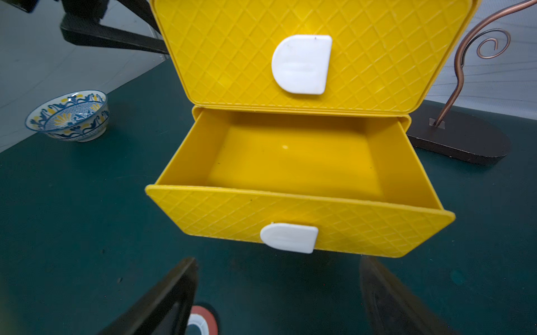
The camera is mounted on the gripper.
Prompt: How far are the fingers' ends from the drawer at 332,173?
Response: 13.2cm

